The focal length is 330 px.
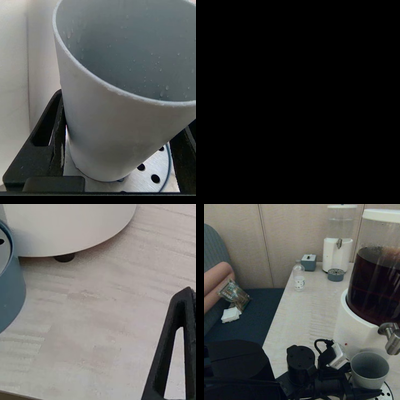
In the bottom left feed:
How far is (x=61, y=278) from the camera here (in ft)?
1.077

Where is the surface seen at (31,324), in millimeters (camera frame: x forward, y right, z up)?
(292, -54, -19)

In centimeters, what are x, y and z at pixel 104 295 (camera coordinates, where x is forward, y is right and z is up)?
(31.3, 0.7, 0.6)

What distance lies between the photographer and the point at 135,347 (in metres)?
0.273

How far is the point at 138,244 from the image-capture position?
36.1 cm

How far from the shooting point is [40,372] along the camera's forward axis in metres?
0.261

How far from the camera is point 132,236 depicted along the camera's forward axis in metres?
0.369

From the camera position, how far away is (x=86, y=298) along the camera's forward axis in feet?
1.019

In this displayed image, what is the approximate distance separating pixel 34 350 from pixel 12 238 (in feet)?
0.313

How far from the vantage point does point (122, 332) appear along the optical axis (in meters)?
0.284

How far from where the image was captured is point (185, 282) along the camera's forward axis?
0.321m

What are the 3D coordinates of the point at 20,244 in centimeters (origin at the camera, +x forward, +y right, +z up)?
(32.0, -6.8, 5.1)

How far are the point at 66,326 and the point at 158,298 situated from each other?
0.088 metres

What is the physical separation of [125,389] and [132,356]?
0.030m

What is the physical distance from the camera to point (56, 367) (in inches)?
10.37
